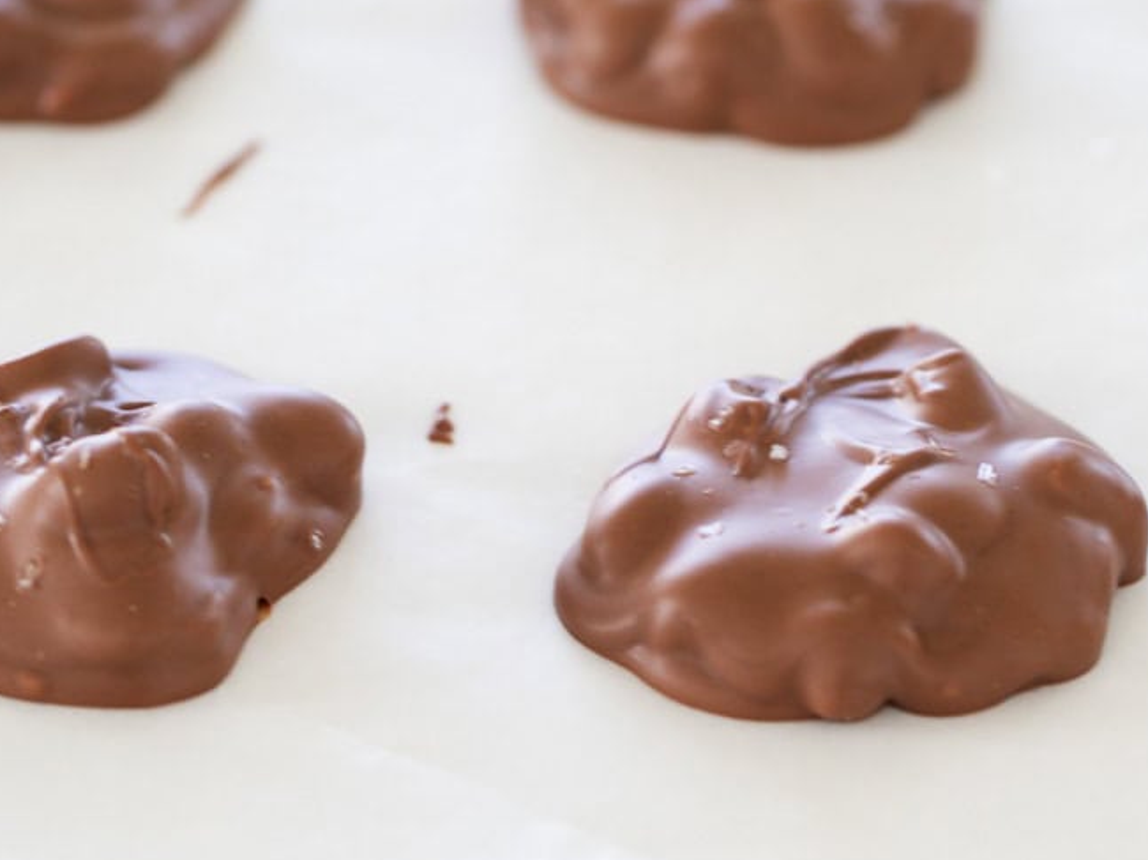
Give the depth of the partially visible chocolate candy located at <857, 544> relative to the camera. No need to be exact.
0.30m

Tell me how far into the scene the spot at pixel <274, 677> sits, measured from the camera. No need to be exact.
0.31m

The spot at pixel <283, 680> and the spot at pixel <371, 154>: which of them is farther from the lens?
the spot at pixel <371, 154>

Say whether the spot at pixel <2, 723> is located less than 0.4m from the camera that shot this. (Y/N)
Y

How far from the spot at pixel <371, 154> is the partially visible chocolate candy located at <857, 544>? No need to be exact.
0.09m

